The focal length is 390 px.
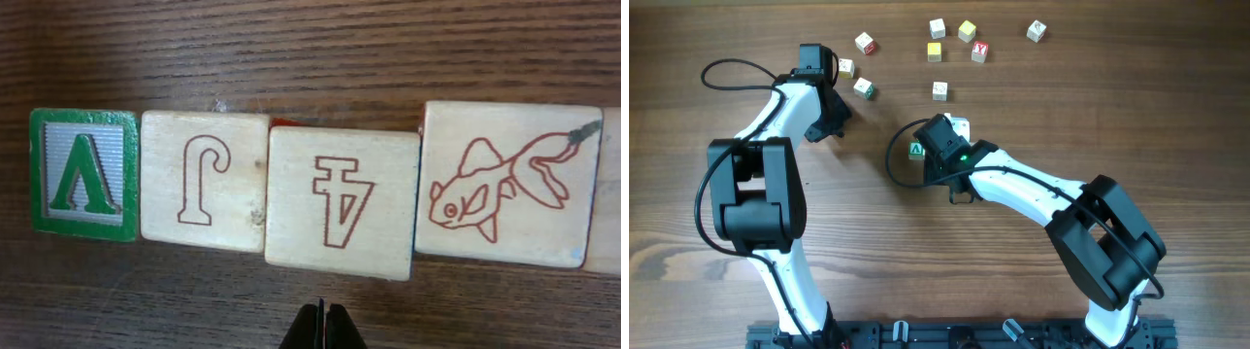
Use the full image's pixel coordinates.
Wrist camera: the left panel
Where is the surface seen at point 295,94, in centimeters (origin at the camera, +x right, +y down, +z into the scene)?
(-0.4, -2.2, 10.8)

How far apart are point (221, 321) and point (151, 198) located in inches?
1.99

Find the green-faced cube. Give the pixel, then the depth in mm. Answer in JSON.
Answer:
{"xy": [84, 173], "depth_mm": 91}

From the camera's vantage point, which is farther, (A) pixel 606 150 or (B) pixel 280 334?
(B) pixel 280 334

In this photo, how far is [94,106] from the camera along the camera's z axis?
12.4 cm

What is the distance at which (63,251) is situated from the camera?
0.131m

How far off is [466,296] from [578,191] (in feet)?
0.149

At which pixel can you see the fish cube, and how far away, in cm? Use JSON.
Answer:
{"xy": [505, 185], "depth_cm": 6.9}

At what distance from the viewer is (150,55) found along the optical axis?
118mm

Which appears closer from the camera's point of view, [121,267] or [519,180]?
[519,180]

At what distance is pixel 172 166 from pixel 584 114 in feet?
0.263

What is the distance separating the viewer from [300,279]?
0.111m

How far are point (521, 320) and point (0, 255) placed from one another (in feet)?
0.547

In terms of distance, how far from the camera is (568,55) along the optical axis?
91 millimetres

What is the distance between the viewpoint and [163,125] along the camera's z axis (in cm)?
8.5

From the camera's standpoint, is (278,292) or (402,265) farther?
(278,292)

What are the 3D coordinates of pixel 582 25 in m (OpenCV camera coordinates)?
(0.065, -0.035, 0.090)

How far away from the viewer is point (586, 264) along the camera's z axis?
2.66 inches

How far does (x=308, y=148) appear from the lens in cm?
7.8
